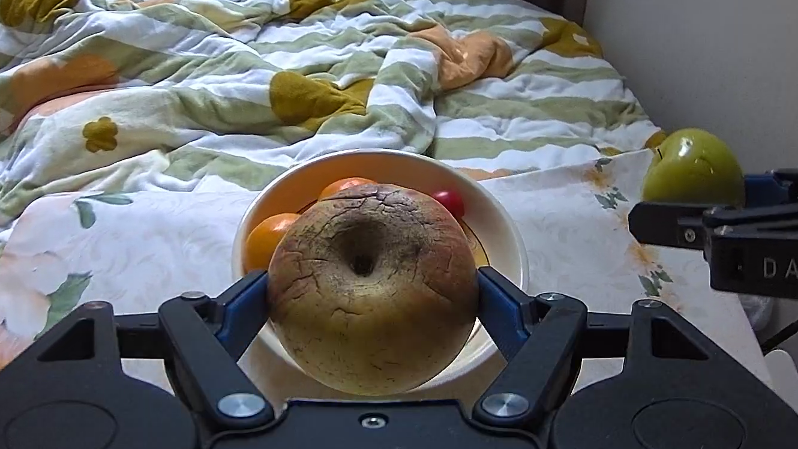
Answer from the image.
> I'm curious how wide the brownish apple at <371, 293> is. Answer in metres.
Probably around 0.060 m.
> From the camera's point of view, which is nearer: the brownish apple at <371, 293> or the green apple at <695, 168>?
The brownish apple.
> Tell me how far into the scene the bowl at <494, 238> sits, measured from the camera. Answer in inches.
It's 12.5 in away.
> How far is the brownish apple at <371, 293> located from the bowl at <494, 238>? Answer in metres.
~0.223 m
